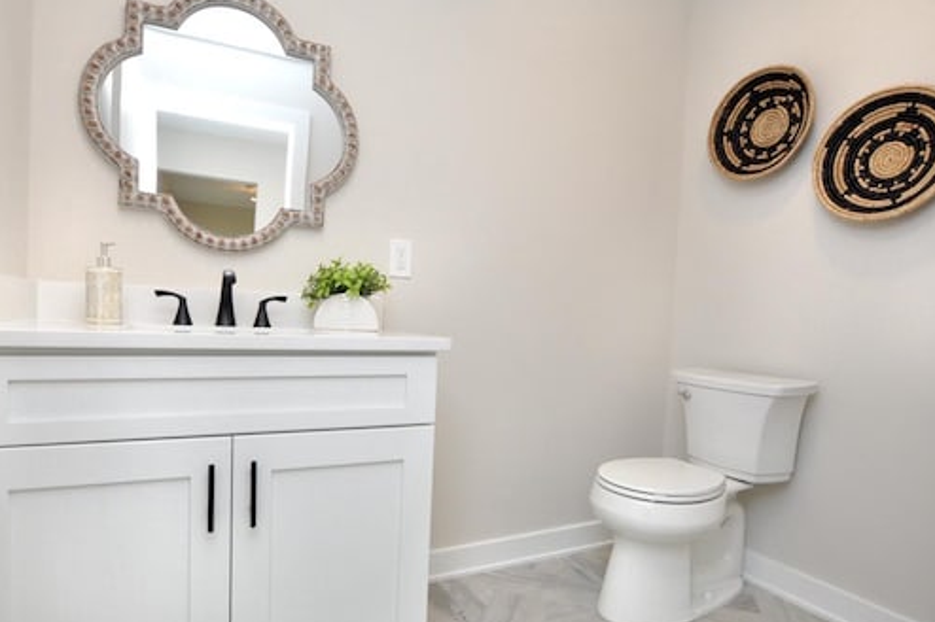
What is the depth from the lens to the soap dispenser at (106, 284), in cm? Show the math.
Opposite edges: (104, 241), (104, 326)
Actual span across the view: about 20.3 cm
Apparent span = 326 - 241 = 85 px
Focal length: about 550 px
Depth = focal length * actual span / apparent span = 550 * 20.3 / 85 = 131.4 cm
